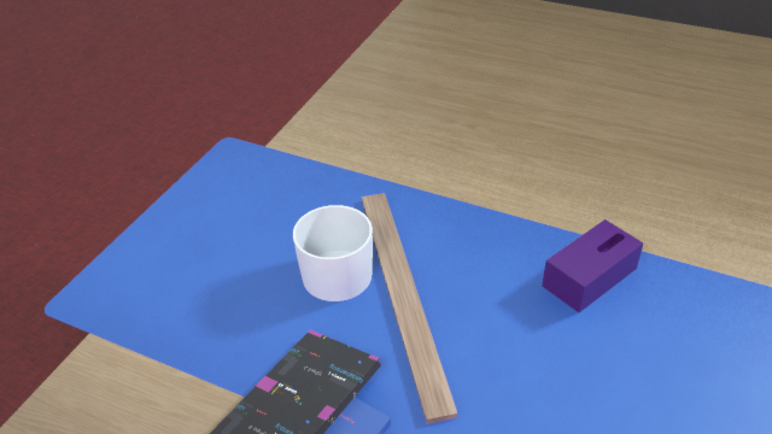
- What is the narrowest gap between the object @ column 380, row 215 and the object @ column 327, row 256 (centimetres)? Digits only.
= 1
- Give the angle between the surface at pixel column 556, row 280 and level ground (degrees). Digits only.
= 90
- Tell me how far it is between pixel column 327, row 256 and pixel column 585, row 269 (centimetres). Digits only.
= 25
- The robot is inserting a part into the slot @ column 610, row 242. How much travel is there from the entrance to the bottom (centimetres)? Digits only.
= 1
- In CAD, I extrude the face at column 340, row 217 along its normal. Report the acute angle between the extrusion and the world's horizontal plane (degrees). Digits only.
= 2
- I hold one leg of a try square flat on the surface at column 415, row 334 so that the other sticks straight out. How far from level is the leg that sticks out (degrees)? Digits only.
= 90
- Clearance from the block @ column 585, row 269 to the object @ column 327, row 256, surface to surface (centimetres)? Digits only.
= 16
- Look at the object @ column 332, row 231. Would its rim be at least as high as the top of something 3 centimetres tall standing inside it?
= Yes
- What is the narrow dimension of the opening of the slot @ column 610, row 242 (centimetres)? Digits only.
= 1
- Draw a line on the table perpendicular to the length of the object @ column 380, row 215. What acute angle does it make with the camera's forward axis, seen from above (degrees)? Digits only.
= 78
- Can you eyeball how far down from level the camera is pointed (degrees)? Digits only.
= 42
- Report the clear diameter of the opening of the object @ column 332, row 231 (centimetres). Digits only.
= 7
